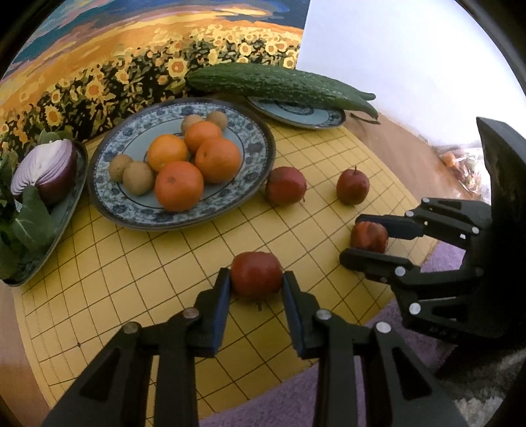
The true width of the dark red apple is 29 millimetres.
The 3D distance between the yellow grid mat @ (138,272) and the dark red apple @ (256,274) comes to 83 millimetres.
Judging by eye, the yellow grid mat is 120 millimetres from the camera.
